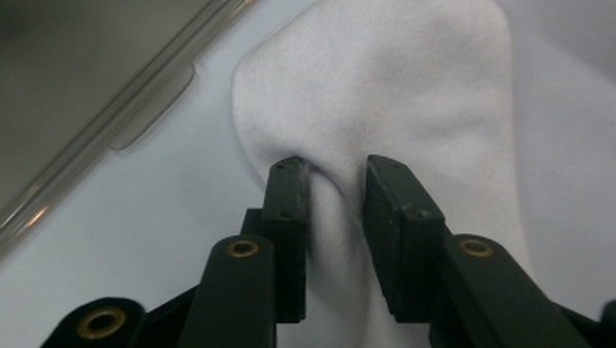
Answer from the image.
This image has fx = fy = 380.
- Find the real distance, not the image one, between the white sock at x=391, y=90 and the metal tray at x=46, y=71. Answer in cm.
= 14.7
- how far between point x=106, y=289 and point x=157, y=79
Answer in cm.
= 7.8
- What's the depth to the metal tray at x=46, y=71, in cm?
= 15.8
- Compare the depth of point x=51, y=37 and the white sock at x=391, y=90. Which is farther?
= point x=51, y=37
- which of point x=127, y=262 and point x=521, y=153 does the camera see from farther away
= point x=127, y=262
- Please report the distance between the lens and point x=454, y=232. Answer in cm.
= 9.3
- How far back from the lens is point x=106, y=289, in cm?
= 12.8
